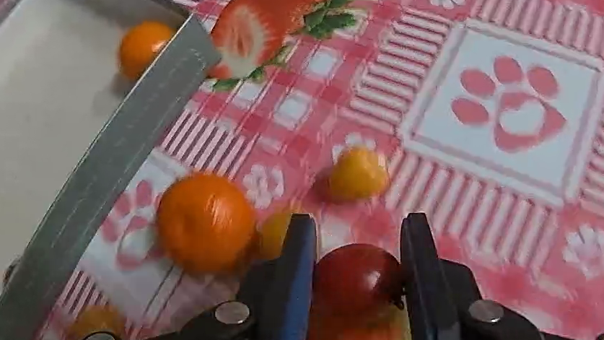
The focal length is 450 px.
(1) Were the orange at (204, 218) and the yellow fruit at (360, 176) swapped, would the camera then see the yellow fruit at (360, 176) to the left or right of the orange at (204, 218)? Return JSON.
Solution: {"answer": "left"}
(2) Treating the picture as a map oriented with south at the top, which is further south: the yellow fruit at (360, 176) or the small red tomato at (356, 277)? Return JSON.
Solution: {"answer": "the yellow fruit"}
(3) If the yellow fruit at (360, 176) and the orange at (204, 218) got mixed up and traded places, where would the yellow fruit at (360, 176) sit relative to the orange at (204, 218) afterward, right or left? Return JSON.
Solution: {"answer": "left"}
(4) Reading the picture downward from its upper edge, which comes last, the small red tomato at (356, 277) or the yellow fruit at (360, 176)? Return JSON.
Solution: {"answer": "the small red tomato"}
